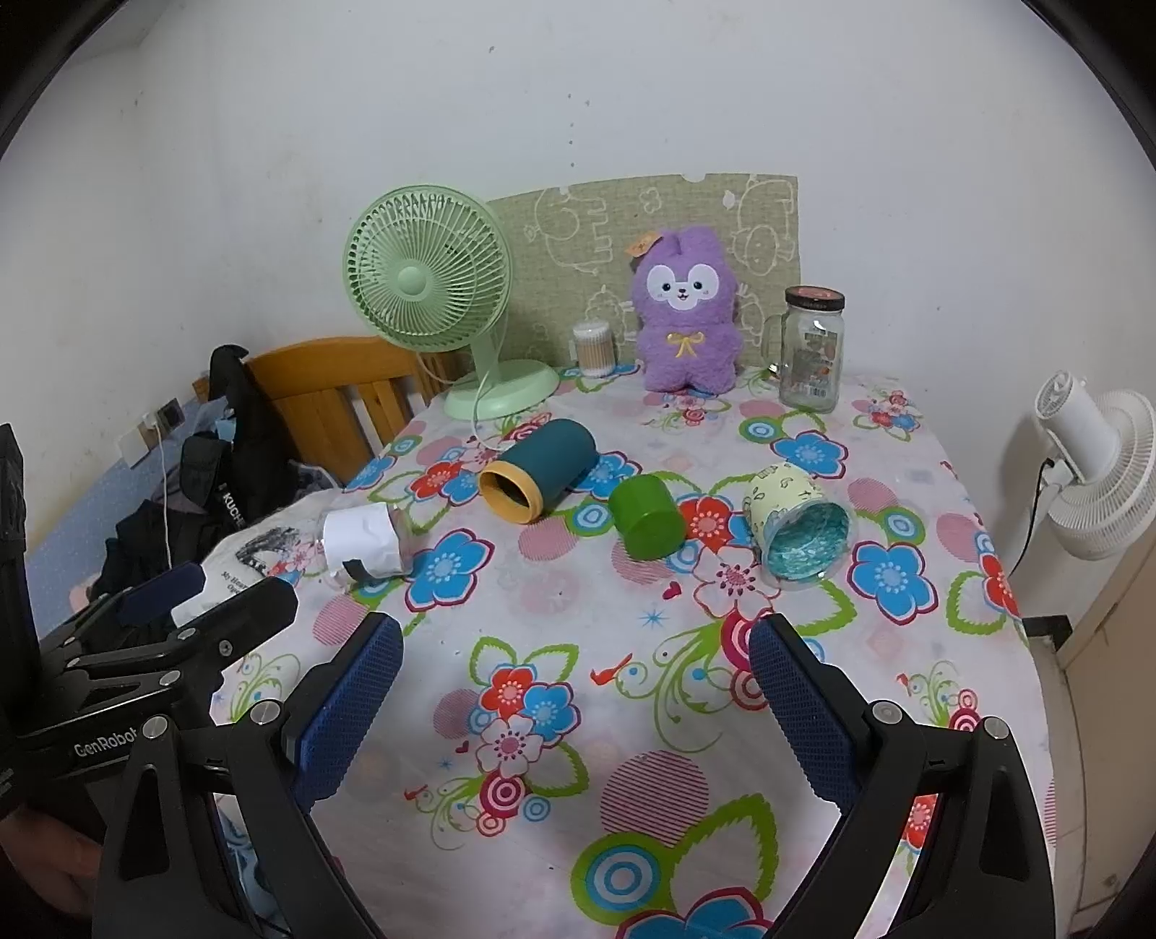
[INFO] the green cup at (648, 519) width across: 0.05 m
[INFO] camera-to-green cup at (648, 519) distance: 0.32 m
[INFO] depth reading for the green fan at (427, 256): 0.42 m
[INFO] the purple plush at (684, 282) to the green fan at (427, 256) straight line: 0.31 m
